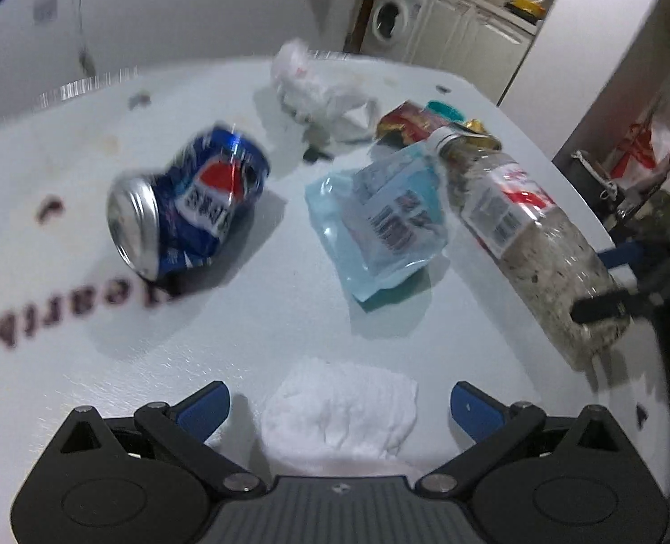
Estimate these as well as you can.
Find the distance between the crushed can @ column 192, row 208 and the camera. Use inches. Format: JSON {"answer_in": 6.9}
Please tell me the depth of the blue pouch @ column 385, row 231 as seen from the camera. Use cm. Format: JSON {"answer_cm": 20.4}
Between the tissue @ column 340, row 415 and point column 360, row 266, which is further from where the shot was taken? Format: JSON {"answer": "point column 360, row 266"}
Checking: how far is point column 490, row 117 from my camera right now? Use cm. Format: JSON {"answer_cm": 43.8}
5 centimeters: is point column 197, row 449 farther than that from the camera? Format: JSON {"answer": true}
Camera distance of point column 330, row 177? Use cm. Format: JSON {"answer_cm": 26.0}
